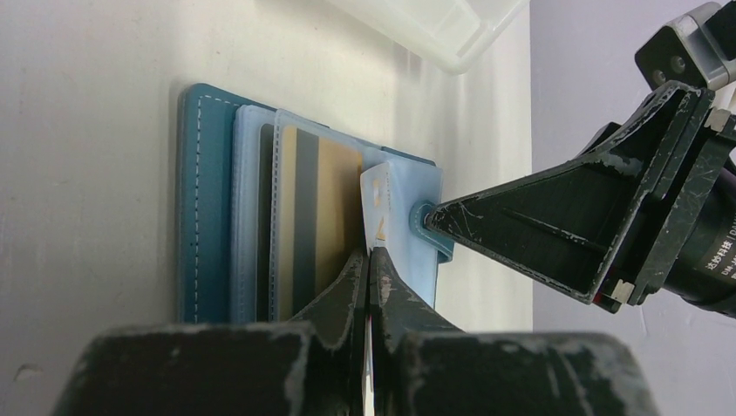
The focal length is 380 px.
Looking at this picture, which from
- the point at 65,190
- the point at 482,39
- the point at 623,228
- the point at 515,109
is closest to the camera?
the point at 65,190

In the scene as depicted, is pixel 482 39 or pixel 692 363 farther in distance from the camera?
pixel 692 363

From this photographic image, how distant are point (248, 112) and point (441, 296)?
183 millimetres

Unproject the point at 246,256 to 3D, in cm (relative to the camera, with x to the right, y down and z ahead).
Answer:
(-3.4, 1.4, 10.5)

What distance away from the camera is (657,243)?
0.502 ft

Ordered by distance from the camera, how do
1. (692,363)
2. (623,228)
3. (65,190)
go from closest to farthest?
(65,190), (623,228), (692,363)

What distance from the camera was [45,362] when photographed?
0.248 ft

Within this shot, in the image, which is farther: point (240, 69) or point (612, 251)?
point (612, 251)

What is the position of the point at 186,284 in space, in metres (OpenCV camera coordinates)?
(-0.045, 0.019, 0.095)

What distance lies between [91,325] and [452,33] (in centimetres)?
16.6

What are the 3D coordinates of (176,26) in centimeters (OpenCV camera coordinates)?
(-5.0, -4.8, 9.9)

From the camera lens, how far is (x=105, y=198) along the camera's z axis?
0.085 meters

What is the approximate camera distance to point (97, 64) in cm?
8.4

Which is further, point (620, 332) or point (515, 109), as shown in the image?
point (620, 332)

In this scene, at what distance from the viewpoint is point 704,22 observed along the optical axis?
17.5 centimetres

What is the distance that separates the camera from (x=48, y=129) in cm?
7.6

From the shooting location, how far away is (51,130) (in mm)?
77

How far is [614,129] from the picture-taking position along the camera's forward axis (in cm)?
21.3

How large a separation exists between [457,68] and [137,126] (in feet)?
0.498

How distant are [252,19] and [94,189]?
0.071m

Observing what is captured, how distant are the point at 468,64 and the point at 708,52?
11.3 cm

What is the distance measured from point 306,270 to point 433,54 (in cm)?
11.6

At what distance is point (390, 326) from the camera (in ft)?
0.243
